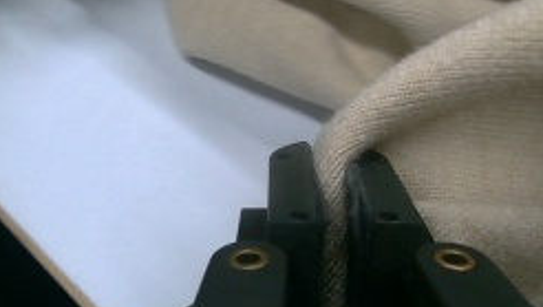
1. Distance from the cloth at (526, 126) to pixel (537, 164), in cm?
0.8 cm
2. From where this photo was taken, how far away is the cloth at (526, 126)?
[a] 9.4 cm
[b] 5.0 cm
a
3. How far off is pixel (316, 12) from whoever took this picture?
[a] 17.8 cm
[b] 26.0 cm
a
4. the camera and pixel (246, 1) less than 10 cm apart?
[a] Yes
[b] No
b
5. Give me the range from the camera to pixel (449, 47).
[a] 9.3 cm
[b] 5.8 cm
a
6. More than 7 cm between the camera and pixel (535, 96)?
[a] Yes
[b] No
a
